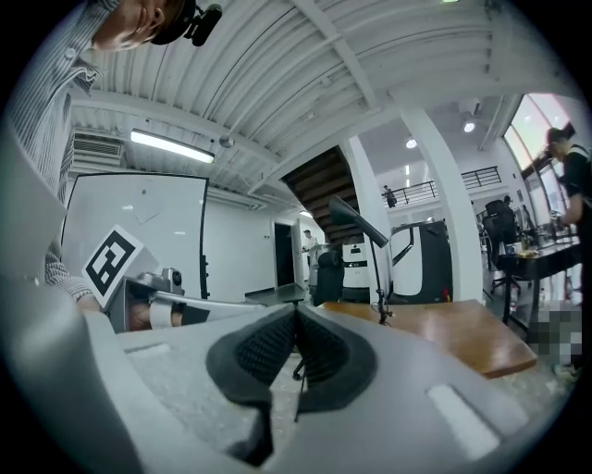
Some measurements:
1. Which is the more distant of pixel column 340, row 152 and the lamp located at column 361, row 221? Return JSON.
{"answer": "pixel column 340, row 152"}
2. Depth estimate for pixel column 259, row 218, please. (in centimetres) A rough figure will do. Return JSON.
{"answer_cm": 383}
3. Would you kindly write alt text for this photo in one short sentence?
A fisheye view past dark gripper fingers into a bright workshop with people and a white ribbed ceiling.
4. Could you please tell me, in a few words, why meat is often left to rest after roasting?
So it keeps its juices
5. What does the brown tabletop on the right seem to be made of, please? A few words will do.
Wood, or a wood-look material
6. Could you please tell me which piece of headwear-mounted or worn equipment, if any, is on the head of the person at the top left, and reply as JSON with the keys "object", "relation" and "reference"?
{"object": "black head-mounted device", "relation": "on", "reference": "head of the person at the top left"}
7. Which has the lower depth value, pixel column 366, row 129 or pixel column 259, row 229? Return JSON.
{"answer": "pixel column 366, row 129"}
